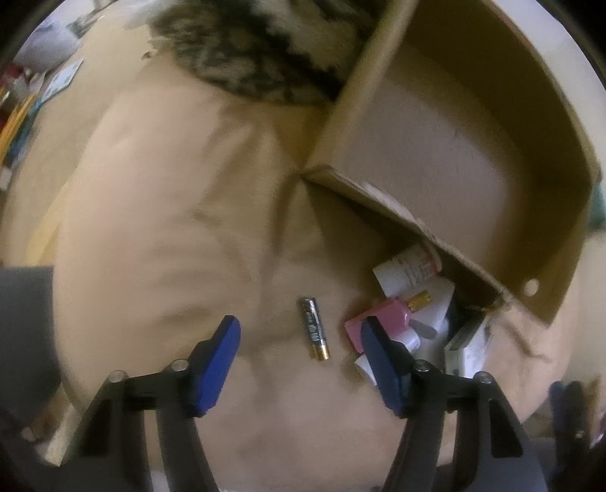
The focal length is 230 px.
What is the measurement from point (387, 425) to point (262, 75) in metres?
0.305

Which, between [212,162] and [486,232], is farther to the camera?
[486,232]

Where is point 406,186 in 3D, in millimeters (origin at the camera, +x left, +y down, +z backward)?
(-85, -57, -169)

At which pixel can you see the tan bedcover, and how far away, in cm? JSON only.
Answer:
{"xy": [170, 226], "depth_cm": 13.0}

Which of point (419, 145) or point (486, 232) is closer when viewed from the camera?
point (419, 145)

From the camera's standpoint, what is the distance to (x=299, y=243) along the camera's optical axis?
0.487 feet

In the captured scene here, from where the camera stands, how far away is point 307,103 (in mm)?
154

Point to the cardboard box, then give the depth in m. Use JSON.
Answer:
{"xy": [435, 125], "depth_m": 0.155}

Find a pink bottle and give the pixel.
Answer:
(378, 316)

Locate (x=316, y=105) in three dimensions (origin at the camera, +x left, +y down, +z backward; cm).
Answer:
(-1.2, -12.1, -15.6)

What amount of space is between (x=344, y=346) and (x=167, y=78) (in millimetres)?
266

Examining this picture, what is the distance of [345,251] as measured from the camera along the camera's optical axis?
15.6 cm

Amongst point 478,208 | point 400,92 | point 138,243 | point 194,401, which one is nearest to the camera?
point 194,401

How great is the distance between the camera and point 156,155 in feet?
0.428

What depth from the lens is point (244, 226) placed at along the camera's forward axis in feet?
0.461

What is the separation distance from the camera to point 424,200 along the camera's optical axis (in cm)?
17.3

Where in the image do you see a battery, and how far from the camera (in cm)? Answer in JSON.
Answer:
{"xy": [314, 327], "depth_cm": 14.6}

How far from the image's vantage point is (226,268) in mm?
136

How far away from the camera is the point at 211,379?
73 mm

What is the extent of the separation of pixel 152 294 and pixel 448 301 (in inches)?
8.03

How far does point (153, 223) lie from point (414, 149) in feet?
0.665
